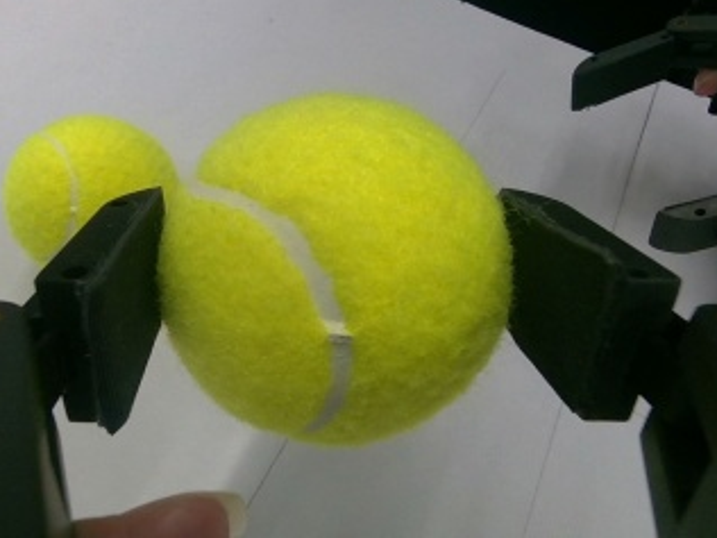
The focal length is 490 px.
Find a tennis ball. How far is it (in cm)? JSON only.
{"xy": [334, 269], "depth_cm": 6.2}
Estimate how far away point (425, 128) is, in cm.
7.4
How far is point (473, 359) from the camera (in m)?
0.071
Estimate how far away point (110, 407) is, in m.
0.076
